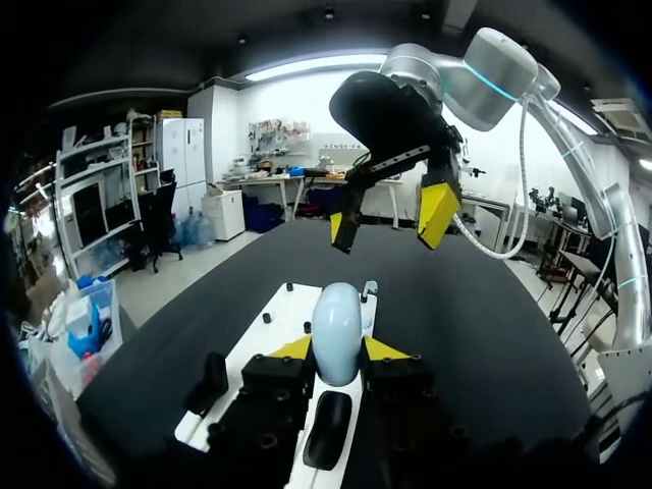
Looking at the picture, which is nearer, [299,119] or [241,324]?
[241,324]

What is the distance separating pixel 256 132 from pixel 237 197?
135.8cm

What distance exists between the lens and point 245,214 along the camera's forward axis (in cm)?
287.7

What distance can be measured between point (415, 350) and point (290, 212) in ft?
9.21

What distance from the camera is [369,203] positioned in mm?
2961

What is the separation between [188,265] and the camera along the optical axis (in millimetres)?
1967

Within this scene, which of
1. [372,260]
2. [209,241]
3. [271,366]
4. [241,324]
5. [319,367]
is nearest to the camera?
[271,366]

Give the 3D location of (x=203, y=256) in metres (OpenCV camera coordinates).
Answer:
(-1.627, -0.002, 2.172)

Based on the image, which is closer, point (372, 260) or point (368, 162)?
point (368, 162)

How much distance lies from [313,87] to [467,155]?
2.43 meters

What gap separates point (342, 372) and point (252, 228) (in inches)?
124.14

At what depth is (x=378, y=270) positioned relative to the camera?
42.6cm

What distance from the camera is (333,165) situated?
2881 mm

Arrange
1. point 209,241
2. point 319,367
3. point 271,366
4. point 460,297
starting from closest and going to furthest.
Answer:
1. point 271,366
2. point 319,367
3. point 460,297
4. point 209,241

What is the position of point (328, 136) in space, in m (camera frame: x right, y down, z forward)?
(-0.179, -1.751, 2.778)

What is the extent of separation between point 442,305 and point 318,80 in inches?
139.52

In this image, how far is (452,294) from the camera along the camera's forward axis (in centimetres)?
34.6

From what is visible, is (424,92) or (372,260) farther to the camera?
(372,260)

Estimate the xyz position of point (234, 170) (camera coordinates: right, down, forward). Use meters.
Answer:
(-1.719, -1.391, 2.988)

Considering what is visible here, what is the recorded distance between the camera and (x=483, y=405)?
152 mm

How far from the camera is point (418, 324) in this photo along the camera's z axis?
0.933 feet

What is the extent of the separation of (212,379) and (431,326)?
0.28 metres

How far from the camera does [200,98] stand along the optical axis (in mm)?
2358
